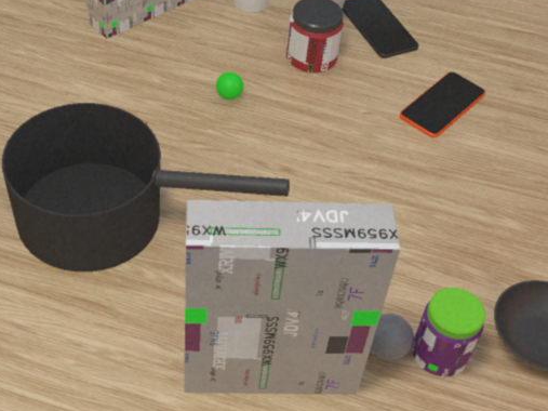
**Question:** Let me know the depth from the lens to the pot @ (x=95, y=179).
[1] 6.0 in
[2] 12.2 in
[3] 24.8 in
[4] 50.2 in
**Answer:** [4] 50.2 in

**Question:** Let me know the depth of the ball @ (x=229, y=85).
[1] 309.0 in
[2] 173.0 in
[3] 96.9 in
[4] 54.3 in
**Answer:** [4] 54.3 in

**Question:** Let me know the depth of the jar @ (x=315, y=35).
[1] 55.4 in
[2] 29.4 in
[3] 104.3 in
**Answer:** [1] 55.4 in

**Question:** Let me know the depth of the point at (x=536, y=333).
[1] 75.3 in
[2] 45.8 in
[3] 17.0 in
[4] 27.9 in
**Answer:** [2] 45.8 in

